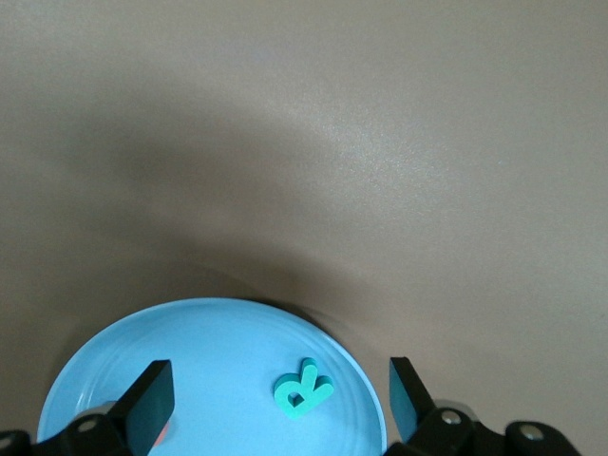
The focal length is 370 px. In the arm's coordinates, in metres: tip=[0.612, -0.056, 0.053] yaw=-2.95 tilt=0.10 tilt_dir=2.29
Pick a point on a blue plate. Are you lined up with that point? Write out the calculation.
Blue plate: at (114, 352)
Spot straight below the gripper: (282, 318)
Error right in the image ≈ -0.096 m
Error up in the image ≈ -0.018 m
Image right, in the arm's axes = (cos(yaw), sin(yaw)) = (cos(-2.95), sin(-2.95)) = (-0.982, -0.190)
Image up, in the arm's axes = (-sin(yaw), cos(yaw)) = (0.190, -0.982)
Move = error right × image right + error up × image up = -0.096 × (-0.982, -0.190) + (-0.018) × (0.190, -0.982) = (0.091, 0.036) m
New position = tip + move = (0.612, -0.056) + (0.091, 0.036) = (0.703, -0.020) m
Distance to move = √(0.091² + 0.036²) = 0.098 m
Lined up (within 0.02 m)? 0.098 ≥ 0.02, so no
